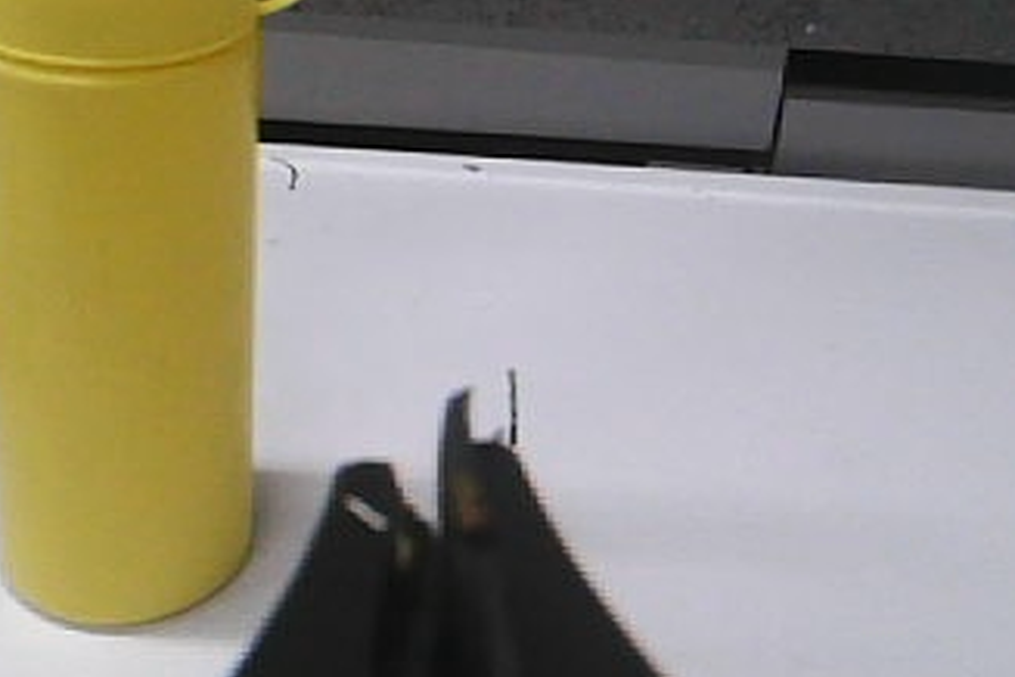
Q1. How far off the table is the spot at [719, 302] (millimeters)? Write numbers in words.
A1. zero millimetres

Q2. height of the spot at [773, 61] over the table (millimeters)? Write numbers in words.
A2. forty-five millimetres

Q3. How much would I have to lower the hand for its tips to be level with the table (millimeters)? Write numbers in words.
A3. one hundred eighty-three millimetres

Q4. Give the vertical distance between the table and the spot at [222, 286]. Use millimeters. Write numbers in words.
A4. eighty-seven millimetres

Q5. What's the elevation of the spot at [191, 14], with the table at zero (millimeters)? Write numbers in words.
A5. one hundred fifty-two millimetres

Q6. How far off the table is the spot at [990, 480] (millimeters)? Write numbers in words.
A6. zero millimetres

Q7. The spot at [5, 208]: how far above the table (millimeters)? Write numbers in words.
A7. one hundred ten millimetres

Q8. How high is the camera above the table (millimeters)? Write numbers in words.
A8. two hundred sixty-two millimetres

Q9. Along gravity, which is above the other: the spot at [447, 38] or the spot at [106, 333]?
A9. the spot at [106, 333]

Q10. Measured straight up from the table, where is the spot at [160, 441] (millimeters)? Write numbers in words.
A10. fifty-two millimetres

